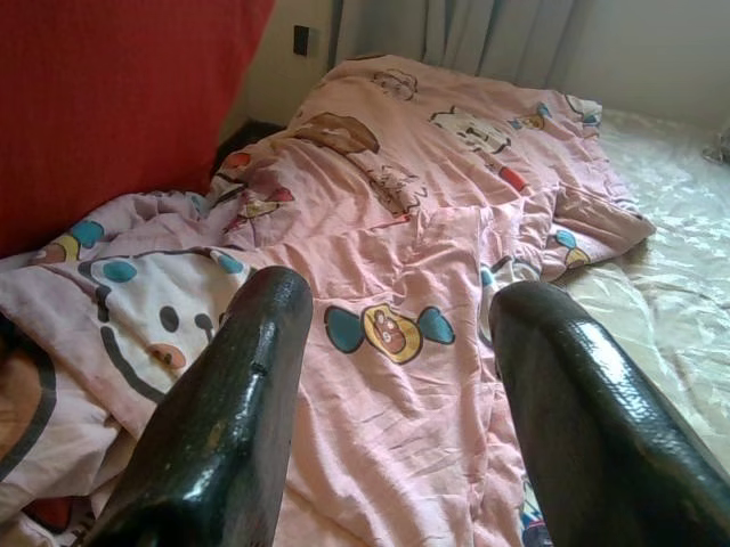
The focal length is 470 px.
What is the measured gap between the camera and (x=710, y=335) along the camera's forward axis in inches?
25.35

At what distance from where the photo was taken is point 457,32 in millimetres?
1257

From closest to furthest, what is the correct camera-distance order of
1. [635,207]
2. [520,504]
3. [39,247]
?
[520,504], [39,247], [635,207]

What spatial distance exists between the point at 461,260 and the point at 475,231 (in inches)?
2.14

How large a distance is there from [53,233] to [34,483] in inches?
10.79

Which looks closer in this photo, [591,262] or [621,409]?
[621,409]

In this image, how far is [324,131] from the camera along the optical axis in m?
0.854

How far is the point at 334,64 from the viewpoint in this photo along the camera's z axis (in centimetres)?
133.1

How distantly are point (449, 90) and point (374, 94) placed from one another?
0.688 ft

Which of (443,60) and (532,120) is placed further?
(443,60)

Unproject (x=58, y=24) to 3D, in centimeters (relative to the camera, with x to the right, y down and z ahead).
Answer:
(-21.5, -17.9, 32.3)

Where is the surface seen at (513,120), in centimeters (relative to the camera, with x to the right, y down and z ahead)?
(34.2, -36.5, 106.2)

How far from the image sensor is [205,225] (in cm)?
62.4

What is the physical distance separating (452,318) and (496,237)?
0.176m

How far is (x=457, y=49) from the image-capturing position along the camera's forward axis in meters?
1.288

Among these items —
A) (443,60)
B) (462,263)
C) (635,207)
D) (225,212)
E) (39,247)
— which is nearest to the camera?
(39,247)

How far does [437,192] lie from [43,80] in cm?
55.3

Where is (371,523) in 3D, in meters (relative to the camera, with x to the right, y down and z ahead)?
(0.004, 0.186, 0.352)

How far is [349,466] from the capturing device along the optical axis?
0.385 metres

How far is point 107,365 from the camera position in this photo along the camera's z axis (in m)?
0.338

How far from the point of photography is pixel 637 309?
661mm

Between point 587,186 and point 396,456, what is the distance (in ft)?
2.298

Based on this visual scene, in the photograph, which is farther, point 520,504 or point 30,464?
point 520,504
